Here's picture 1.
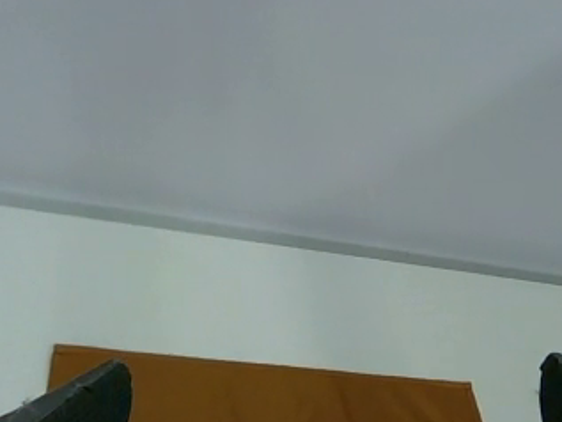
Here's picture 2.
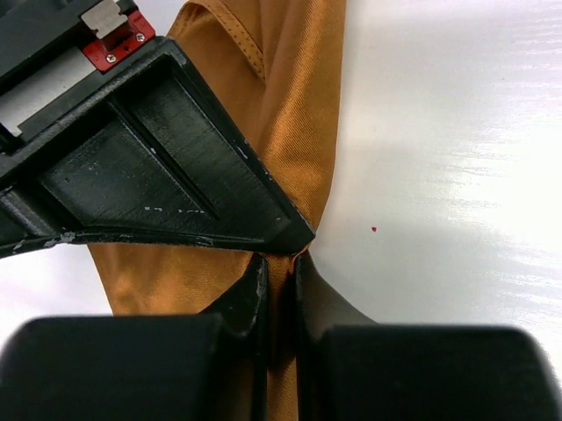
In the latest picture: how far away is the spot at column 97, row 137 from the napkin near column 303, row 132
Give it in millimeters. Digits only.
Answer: 72
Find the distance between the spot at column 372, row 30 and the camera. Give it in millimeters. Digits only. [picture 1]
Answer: 698
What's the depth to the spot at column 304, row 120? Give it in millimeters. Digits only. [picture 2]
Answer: 134
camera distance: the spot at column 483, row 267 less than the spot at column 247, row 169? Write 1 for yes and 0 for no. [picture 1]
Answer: 0
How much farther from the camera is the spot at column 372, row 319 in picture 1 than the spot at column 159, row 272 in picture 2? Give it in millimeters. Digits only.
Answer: 657
